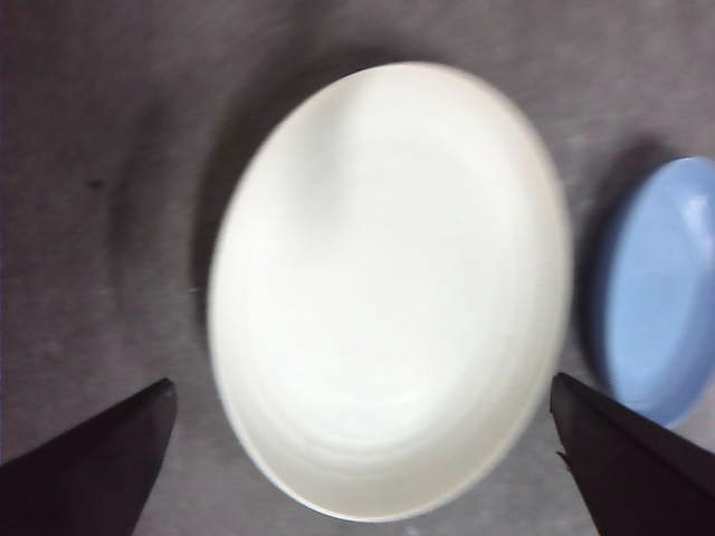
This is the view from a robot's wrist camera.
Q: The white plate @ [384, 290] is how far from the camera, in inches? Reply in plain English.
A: The white plate @ [384, 290] has a depth from the camera of 9.6 inches.
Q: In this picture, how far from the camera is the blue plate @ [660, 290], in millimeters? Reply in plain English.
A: The depth of the blue plate @ [660, 290] is 381 millimeters.
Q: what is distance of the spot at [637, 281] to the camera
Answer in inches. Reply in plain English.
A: In this image, the depth of the spot at [637, 281] is roughly 14.2 inches.
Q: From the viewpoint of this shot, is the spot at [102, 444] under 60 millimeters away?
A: No
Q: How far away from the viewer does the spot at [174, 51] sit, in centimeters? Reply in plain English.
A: In camera coordinates, the spot at [174, 51] has a depth of 18.4 centimeters.
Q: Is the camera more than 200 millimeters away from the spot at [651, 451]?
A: No
